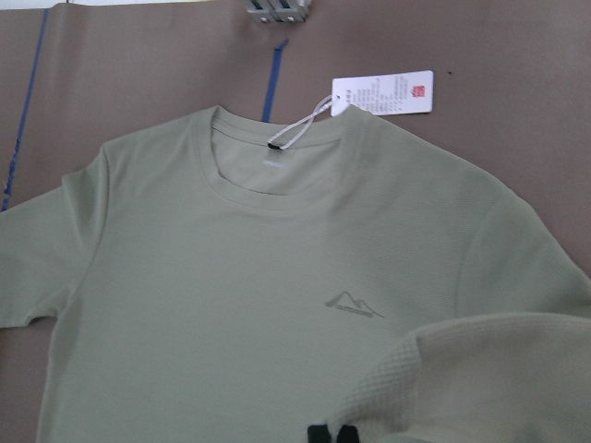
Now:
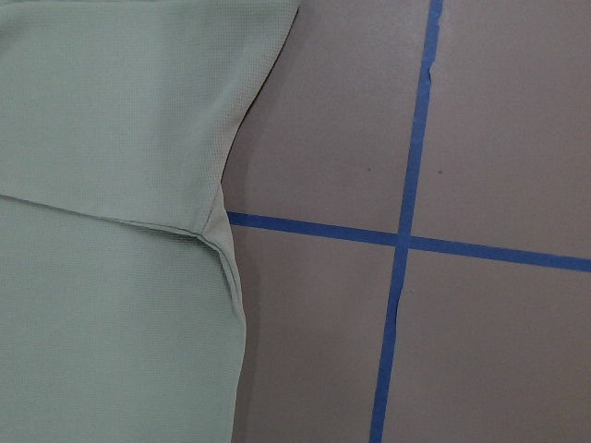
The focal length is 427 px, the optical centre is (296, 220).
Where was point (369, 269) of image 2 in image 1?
out of view
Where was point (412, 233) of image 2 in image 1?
out of view
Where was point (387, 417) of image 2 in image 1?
out of view
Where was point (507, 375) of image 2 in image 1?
out of view
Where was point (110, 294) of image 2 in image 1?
out of view
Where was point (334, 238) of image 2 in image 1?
out of view
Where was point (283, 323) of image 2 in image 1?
out of view
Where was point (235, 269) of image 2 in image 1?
out of view
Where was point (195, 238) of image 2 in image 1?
out of view
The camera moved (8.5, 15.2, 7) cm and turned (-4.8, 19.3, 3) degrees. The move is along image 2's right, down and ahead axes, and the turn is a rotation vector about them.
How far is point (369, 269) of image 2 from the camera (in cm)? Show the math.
Match in image 1: out of view, so can't triangulate
Depth ≈ 33.3 cm
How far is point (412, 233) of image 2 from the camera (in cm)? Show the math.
Match in image 1: out of view, so can't triangulate
Depth ≈ 33.2 cm
